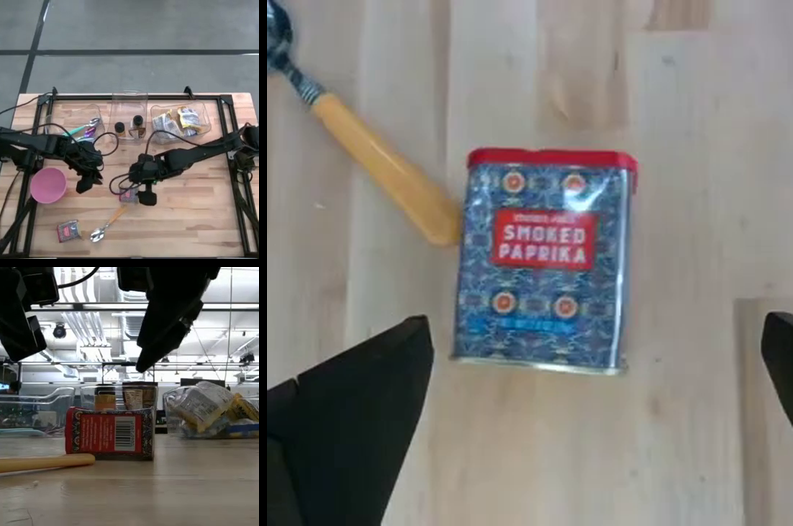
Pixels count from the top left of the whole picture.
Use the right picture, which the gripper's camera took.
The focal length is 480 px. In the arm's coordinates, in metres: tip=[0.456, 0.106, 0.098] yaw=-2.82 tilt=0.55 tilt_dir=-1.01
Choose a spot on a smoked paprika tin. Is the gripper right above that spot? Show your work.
Smoked paprika tin: pixel (545, 262)
Going straight down, the gripper lands at: (619, 340)
Offset right in the image ≈ -0.026 m
Offset up in the image ≈ 0.029 m
Image right, in the arm's axes = (cos(yaw), sin(yaw)) = (cos(-2.82), sin(-2.82)) = (-0.949, -0.316)
Image up, in the arm's axes = (-sin(yaw), cos(yaw)) = (0.316, -0.949)
Move = offset right · image right + offset up · image up = -0.026 · (-0.949, -0.316) + 0.029 · (0.316, -0.949) = (0.034, -0.019) m
Target = tip + move = (0.456, 0.106) + (0.034, -0.019) = (0.490, 0.087) m
Distance to move = √(0.034² + (-0.019)²) = 0.039 m
Lined up (within 0.02 m)? 0.039 ≥ 0.02, so no
